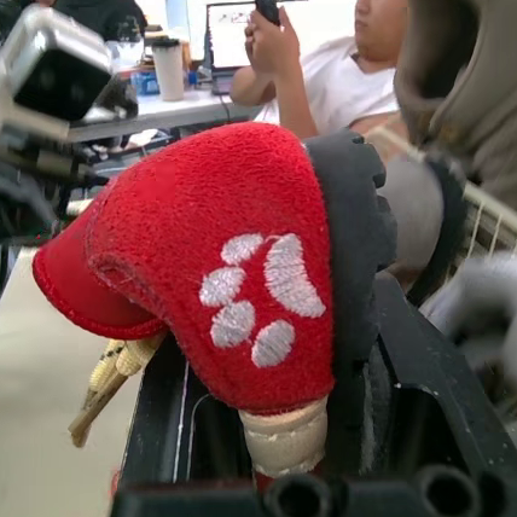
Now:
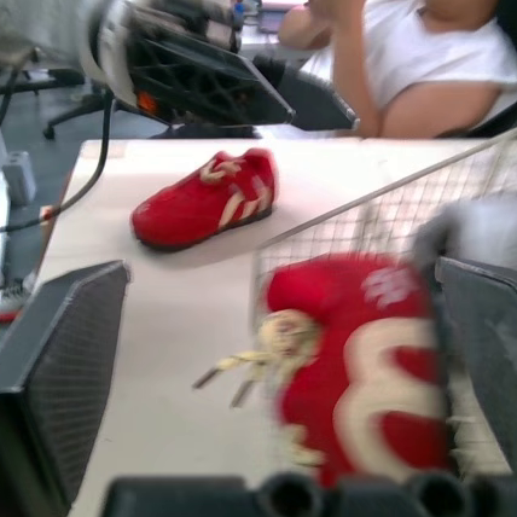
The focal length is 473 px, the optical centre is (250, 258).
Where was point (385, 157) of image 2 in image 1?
hidden
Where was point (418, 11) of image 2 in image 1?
[353, 56]
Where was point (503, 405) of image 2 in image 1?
on the gripper
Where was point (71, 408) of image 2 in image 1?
on the gripper
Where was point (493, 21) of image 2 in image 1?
hidden
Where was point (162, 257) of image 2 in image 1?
hidden
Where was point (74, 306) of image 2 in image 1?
on the gripper
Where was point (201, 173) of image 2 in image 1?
hidden
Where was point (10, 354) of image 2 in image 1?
on the gripper
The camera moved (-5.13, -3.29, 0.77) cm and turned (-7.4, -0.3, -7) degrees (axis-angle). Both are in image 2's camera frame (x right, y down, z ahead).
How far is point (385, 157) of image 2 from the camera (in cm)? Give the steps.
In image 1: hidden, so can't triangulate
Estimated depth ≈ 68.3 cm
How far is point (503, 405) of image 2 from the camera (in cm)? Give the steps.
In image 1: it moves with the camera, so can't triangulate
Estimated depth ≈ 7.6 cm
